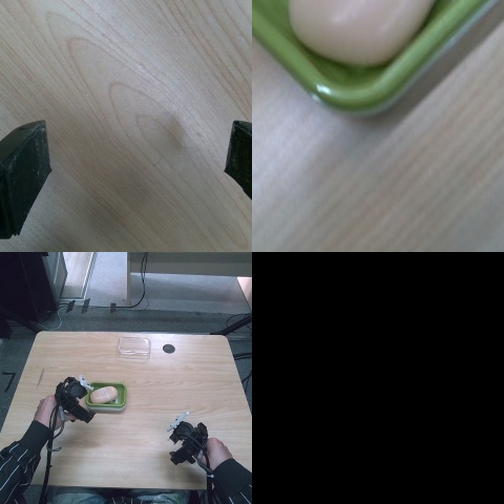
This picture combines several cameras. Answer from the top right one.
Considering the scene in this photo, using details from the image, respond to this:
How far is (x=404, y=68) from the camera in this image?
12.3 centimetres

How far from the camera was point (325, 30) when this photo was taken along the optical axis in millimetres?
126

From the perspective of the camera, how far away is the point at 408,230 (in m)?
0.152

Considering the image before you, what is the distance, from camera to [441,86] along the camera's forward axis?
15.6cm

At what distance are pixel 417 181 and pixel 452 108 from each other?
35 millimetres

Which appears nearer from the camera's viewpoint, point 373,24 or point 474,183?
point 373,24

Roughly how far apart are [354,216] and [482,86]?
8.0cm

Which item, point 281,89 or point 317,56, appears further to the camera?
point 281,89

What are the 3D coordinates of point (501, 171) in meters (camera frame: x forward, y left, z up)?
(0.153, -0.052, -0.019)

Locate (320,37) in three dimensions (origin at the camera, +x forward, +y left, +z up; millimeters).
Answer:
(128, 22, 34)

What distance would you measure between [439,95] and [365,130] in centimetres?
3.6

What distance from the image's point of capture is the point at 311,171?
0.154 meters

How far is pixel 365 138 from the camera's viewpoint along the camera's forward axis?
0.508ft

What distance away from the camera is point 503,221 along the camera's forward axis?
151 millimetres

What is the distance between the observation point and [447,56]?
0.514 feet

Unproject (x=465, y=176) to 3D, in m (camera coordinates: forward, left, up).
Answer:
(0.153, -0.037, -0.022)

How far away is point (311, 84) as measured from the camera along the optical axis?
0.120m

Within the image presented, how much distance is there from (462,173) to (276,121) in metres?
0.086

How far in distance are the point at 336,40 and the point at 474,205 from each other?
0.090 m

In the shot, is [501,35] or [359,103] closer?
[359,103]

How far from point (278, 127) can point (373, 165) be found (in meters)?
0.047
